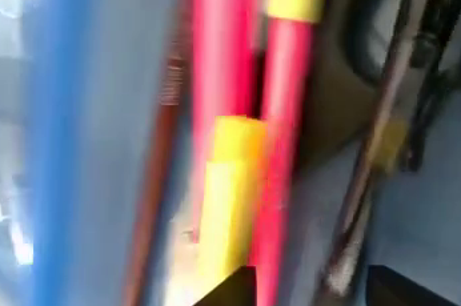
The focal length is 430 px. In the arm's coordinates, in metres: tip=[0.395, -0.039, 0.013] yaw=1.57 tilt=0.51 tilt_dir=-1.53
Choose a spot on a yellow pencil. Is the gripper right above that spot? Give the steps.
Yellow pencil: at (228, 193)
Going straight down, the gripper lands at: (325, 267)
Error right in the image ≈ -0.015 m
Error up in the image ≈ 0.025 m
Image right, in the arm's axes = (cos(yaw), sin(yaw)) = (cos(1.57), sin(1.57)) = (0.001, 1.000)
Image up, in the arm's axes = (-sin(yaw), cos(yaw)) = (-1.000, 0.001)
Move = error right * image right + error up * image up = -0.015 * (0.001, 1.000) + 0.025 * (-1.000, 0.001) = (-0.025, -0.015) m
Goal = tip + move = (0.395, -0.039) + (-0.025, -0.015) = (0.370, -0.054) m
Length of the move = sqrt((-0.025)^2 + (-0.015)^2) = 0.029 m
Lined up (within 0.02 m)? 0.029 >= 0.02, so no
